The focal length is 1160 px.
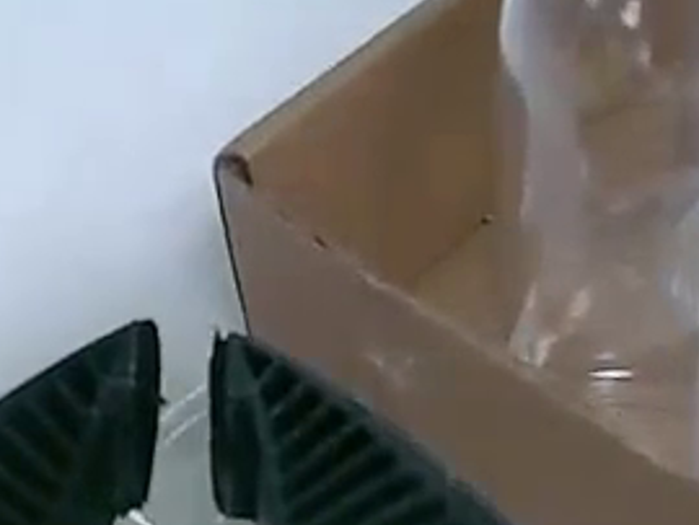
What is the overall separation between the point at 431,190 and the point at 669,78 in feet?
0.264

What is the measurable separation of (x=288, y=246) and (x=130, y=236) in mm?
78

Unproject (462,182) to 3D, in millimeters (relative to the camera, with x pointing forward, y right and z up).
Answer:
(196, 19, 13)

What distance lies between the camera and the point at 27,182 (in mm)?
231

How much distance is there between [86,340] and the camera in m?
0.204

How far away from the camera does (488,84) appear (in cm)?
18.8

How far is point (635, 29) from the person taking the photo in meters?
0.110

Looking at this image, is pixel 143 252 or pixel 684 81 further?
pixel 143 252

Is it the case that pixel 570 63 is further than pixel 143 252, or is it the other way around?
pixel 143 252

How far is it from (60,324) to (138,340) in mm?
77

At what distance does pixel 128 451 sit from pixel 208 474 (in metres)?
0.063

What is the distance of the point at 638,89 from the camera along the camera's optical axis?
113mm

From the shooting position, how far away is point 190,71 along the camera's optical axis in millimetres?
252

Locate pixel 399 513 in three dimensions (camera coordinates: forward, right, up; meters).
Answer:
(0.103, 0.004, -0.022)

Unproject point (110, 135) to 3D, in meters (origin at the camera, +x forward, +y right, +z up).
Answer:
(0.239, -0.050, 0.026)

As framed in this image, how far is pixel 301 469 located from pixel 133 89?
0.514ft

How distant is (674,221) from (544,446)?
31 mm

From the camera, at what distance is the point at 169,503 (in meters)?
0.182

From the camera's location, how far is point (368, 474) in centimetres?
10.8

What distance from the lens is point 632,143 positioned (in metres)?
0.116
